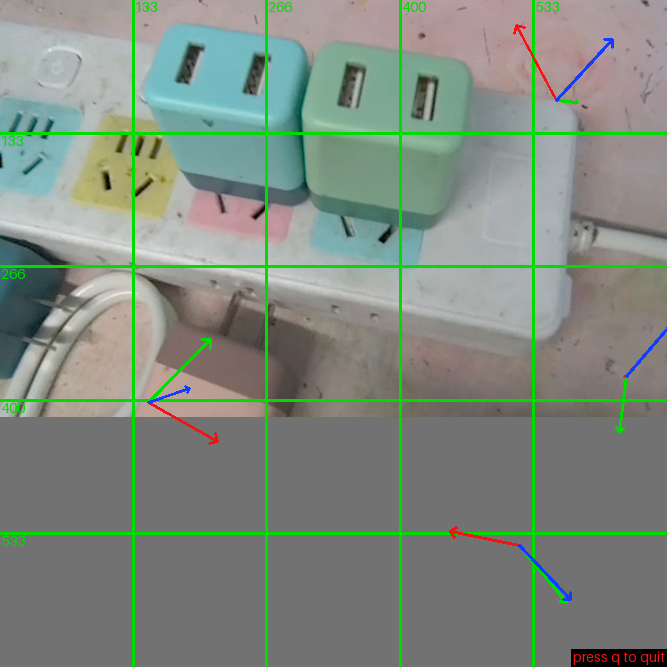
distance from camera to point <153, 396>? approx. 6.2 inches
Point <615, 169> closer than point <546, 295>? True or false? false
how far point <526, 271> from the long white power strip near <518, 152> approx. 1.5 inches
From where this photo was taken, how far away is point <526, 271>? approx. 6.3 inches
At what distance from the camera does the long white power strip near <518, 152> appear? approx. 7.0 inches
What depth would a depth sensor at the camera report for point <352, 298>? approx. 6.4 inches
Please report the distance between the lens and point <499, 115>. approx. 7.2 inches
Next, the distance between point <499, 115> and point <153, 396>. approx. 5.5 inches
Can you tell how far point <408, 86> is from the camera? approx. 5.3 inches
